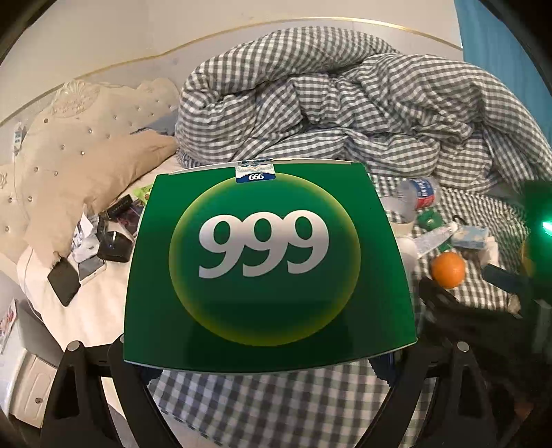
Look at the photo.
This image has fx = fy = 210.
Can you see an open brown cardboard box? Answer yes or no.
no
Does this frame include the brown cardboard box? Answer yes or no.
no
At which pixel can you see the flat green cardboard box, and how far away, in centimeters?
(269, 265), 7 centimeters
